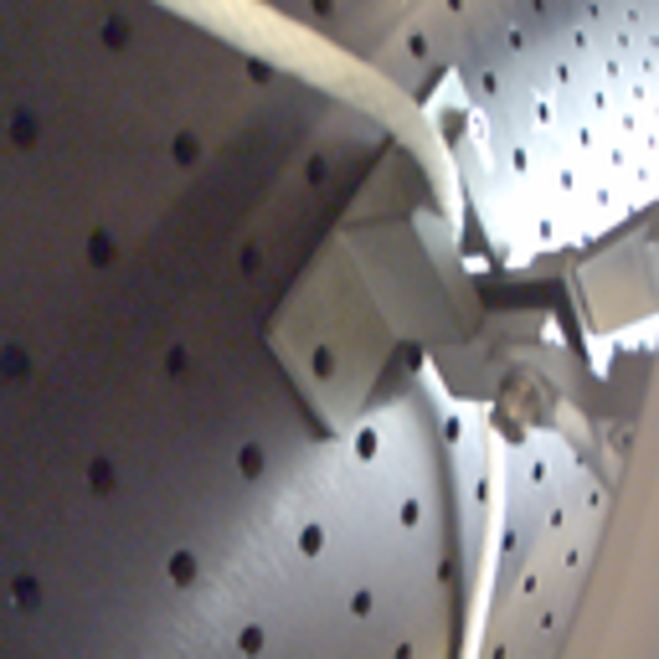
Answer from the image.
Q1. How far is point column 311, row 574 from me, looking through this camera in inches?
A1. 5

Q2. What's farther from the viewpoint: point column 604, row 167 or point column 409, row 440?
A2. point column 604, row 167

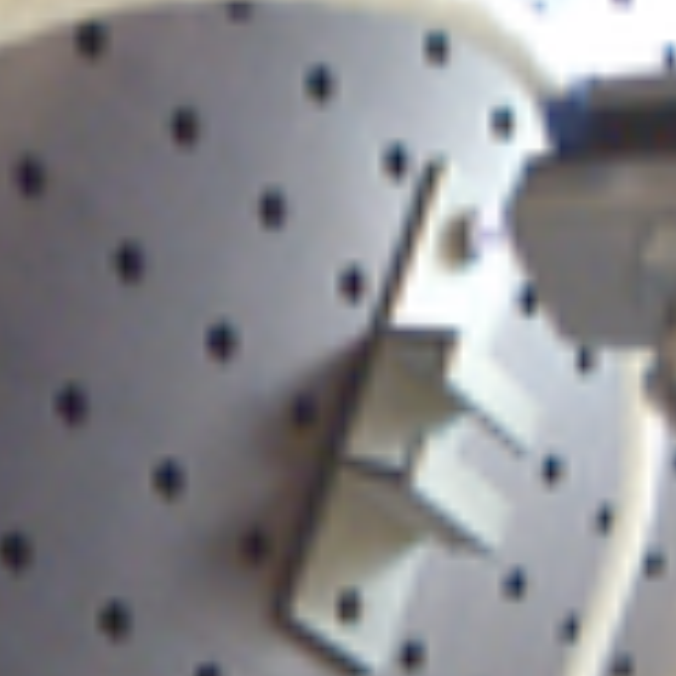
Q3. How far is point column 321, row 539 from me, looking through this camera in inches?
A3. 10

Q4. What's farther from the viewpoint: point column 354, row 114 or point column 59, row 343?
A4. point column 354, row 114

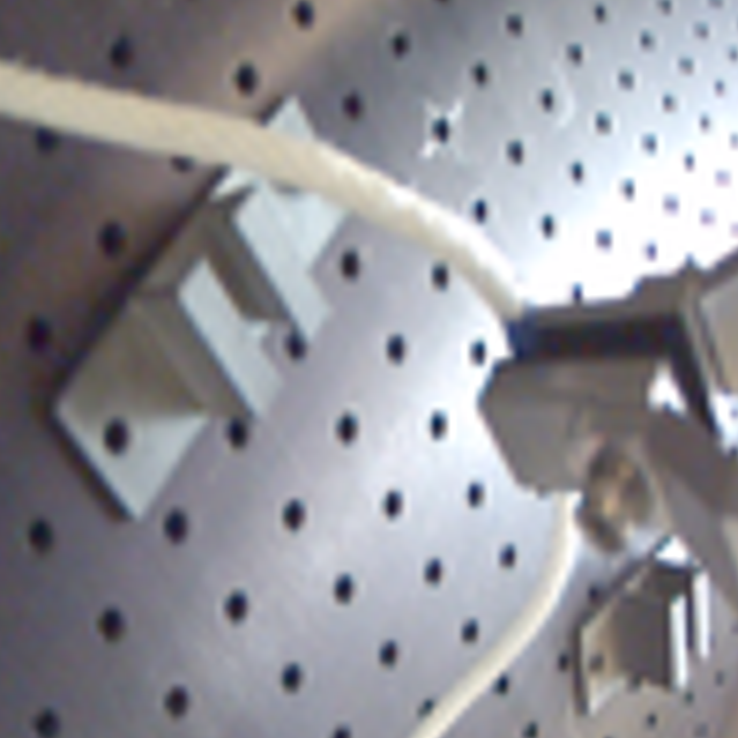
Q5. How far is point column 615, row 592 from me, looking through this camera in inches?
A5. 12

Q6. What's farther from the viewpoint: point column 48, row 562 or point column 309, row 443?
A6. point column 309, row 443

